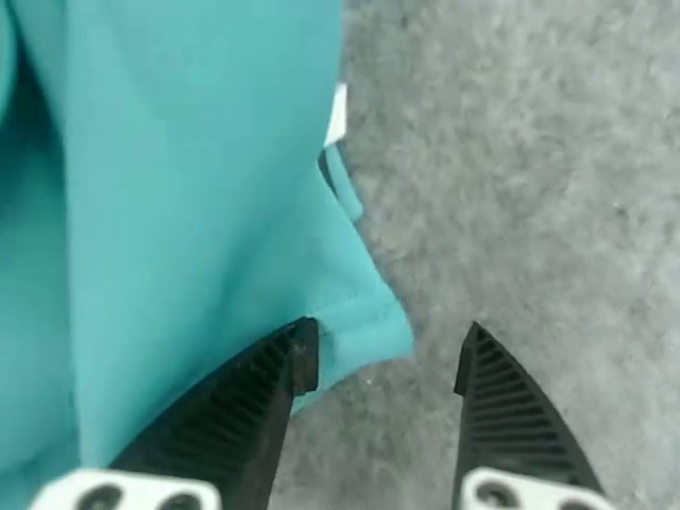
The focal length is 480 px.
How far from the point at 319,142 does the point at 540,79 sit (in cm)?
5.8

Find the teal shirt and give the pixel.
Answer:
(214, 213)

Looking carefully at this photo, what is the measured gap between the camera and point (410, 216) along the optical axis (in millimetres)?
121

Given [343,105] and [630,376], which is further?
[630,376]

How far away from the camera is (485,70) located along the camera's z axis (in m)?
0.117

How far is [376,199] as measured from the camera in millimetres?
119

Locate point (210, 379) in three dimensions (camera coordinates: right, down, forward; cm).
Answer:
(-3.0, 2.6, 10.2)

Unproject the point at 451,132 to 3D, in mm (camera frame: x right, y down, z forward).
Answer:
(25, -31, 119)

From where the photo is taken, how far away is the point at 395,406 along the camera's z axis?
0.132 m

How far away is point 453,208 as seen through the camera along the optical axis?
4.84 inches

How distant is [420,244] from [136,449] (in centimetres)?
7.7

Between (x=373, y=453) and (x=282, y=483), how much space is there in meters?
0.026

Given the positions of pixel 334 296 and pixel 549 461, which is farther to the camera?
pixel 334 296

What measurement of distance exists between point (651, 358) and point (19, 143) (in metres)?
0.174

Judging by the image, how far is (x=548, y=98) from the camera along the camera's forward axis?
0.399 ft

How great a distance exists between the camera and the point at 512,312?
132mm

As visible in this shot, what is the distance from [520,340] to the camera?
13.5 centimetres

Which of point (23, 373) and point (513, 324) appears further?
point (513, 324)
